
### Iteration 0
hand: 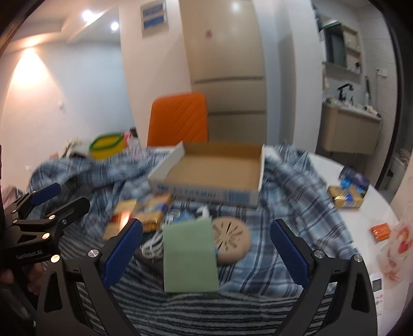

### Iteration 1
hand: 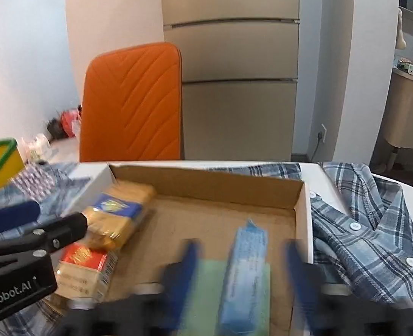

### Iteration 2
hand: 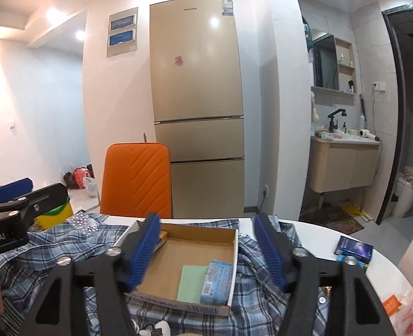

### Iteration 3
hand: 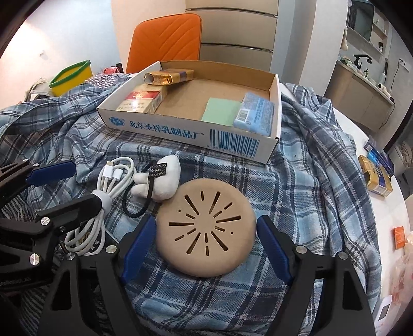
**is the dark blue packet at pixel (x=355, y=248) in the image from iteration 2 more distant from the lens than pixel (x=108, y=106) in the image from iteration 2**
No

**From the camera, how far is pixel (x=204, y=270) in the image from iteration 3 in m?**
~0.095 m

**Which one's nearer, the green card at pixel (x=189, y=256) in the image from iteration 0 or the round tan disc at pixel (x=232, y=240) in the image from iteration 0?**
The green card

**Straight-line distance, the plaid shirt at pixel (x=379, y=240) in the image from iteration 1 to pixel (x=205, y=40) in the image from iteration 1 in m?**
~0.840 m

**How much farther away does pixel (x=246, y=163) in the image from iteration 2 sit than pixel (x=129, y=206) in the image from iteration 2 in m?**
~0.923 m

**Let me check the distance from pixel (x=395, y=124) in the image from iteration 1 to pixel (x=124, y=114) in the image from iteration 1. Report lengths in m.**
~1.224 m

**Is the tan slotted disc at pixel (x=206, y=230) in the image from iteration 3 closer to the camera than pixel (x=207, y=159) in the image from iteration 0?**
Yes

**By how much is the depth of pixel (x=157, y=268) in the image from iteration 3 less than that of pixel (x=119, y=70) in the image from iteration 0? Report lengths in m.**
2.365 m

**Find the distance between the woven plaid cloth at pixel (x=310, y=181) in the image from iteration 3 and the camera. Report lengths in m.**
~0.144 m

